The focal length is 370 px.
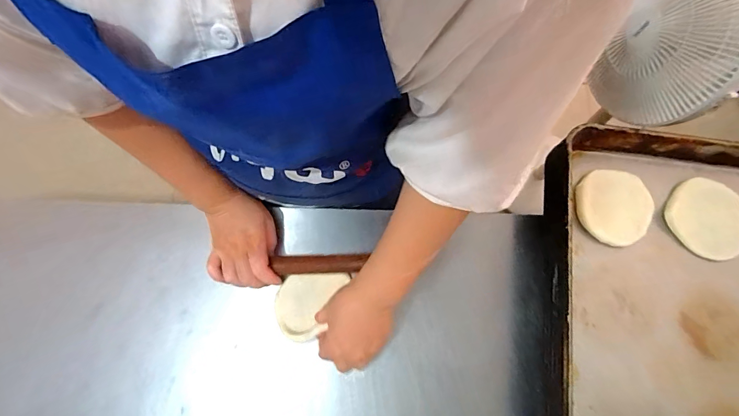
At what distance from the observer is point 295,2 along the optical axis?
0.19m

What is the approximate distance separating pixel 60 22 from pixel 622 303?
594mm

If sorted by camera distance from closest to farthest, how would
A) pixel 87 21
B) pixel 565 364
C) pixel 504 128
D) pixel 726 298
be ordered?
pixel 87 21, pixel 504 128, pixel 565 364, pixel 726 298

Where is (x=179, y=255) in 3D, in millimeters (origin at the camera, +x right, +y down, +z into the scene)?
(-280, 70, 562)

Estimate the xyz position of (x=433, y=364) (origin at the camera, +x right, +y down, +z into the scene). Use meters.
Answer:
(0.089, 0.215, 0.515)

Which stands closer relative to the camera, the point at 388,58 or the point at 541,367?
the point at 388,58

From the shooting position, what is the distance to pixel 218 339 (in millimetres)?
536

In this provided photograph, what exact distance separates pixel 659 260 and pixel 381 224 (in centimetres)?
37.9

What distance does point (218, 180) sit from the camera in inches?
19.35

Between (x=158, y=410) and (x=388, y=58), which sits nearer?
(x=388, y=58)

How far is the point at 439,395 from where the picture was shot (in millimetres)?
498

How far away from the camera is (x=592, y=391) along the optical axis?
1.448 ft

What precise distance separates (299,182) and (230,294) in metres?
0.23

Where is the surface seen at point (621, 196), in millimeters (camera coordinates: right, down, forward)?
(341, -16, 496)

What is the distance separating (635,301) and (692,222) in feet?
0.45

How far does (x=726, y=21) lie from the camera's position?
548 millimetres

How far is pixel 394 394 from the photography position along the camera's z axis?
19.74 inches

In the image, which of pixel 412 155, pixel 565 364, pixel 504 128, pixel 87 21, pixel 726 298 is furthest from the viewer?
pixel 726 298

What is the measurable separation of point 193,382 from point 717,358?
66.4 cm

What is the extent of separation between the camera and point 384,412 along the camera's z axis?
49.3 centimetres

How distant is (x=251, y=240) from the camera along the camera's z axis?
20.08 inches

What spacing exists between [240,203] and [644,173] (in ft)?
1.84

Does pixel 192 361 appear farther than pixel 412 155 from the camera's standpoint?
Yes
